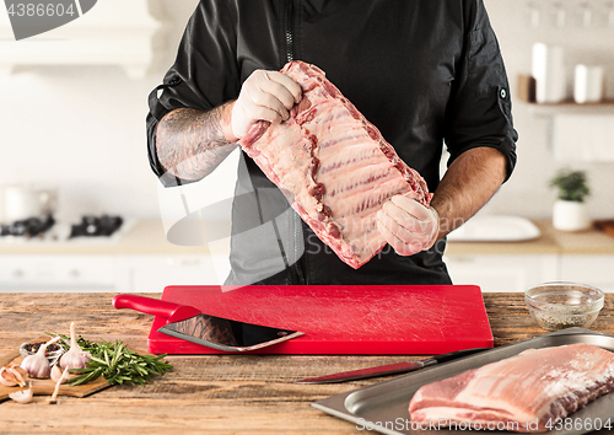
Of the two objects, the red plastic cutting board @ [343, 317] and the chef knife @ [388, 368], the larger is the red plastic cutting board.
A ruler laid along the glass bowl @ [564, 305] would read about 12 cm.
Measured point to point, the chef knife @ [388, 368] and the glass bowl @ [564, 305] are 34 cm apart.
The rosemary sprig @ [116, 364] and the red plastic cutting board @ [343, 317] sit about 39 cm from each other.
